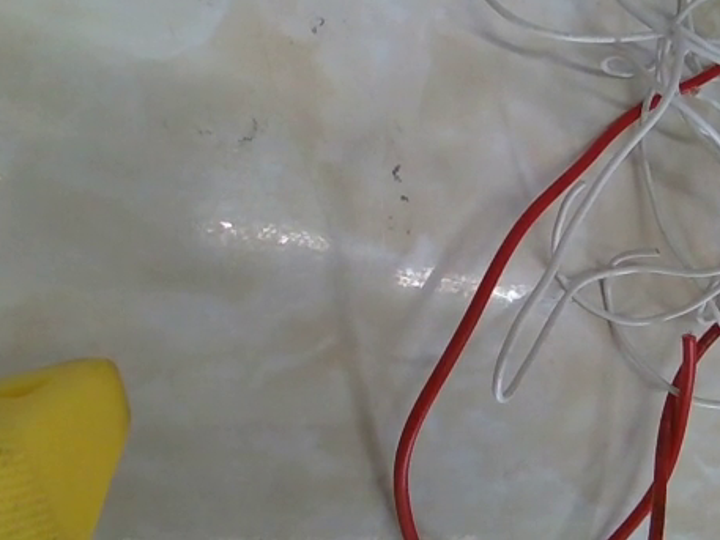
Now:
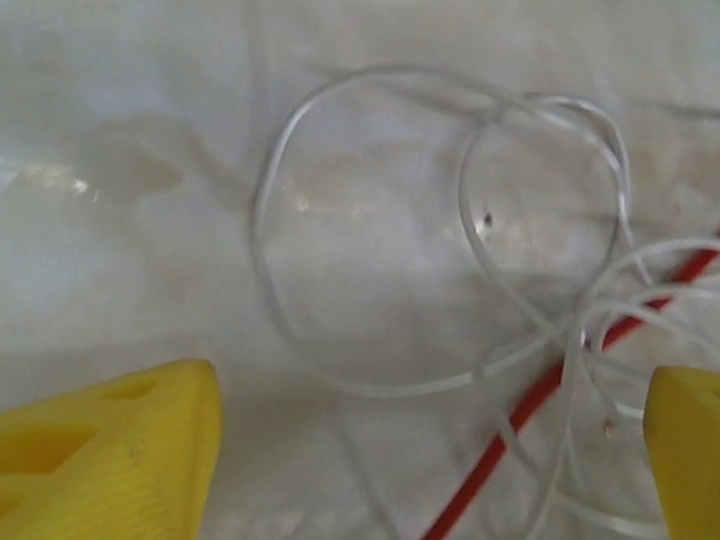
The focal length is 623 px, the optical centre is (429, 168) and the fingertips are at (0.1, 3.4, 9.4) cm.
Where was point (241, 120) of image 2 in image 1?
out of view
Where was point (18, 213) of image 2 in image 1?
out of view
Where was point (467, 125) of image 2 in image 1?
out of view
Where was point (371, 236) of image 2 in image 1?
out of view
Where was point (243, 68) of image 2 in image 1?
out of view
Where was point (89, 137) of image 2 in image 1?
out of view
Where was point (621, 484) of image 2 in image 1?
[673, 213]
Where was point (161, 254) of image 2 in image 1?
out of view
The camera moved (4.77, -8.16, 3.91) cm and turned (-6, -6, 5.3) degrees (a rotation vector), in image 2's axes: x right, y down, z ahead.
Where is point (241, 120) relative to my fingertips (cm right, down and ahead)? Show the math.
Same point in image 1: out of view, so can't triangulate
Depth by eye ≈ 10.4 cm
Right of the camera = (x - centre x) × depth / focal length = (241 - 429) × 10.4 / 623 = -3.1 cm
Down from the camera = (y - centre y) × depth / focal length = (120 - 168) × 10.4 / 623 = -0.8 cm
From the fingertips = (right, down, depth) - fingertips = (-3.1, -0.8, 10.4) - (0.1, 3.4, 9.4) = (-3.2, -4.2, 1.0) cm
Is that point where the fingertips would close? no
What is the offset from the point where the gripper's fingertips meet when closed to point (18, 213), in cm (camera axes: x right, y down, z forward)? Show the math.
Same point in image 1: out of view, so can't triangulate
Depth by eye ≈ 9.3 cm
Right of the camera = (x - centre x) × depth / focal length = (18 - 429) × 9.3 / 623 = -6.1 cm
Down from the camera = (y - centre y) × depth / focal length = (213 - 168) × 9.3 / 623 = 0.7 cm
From the fingertips = (right, down, depth) - fingertips = (-6.1, 0.7, 9.3) - (0.1, 3.4, 9.4) = (-6.2, -2.7, -0.1) cm
Is that point where the fingertips would close? no
